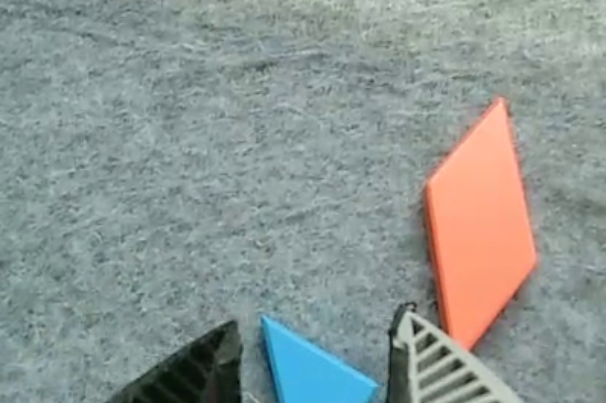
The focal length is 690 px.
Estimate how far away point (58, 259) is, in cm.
18.9
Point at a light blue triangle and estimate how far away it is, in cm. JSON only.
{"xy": [314, 400], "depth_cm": 16.7}
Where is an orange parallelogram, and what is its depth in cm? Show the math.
Position in the image: (478, 222)
Edge pixels: (427, 234), (528, 215)
Apparent span = √((528 - 427)² + (234 - 215)²) = 103 px
Physical span ≈ 2.7 cm
Distance = focal length · physical span / apparent span = 690 · 2.7 / 103 = 18.1 cm
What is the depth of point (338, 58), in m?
0.204
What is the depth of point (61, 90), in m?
0.205
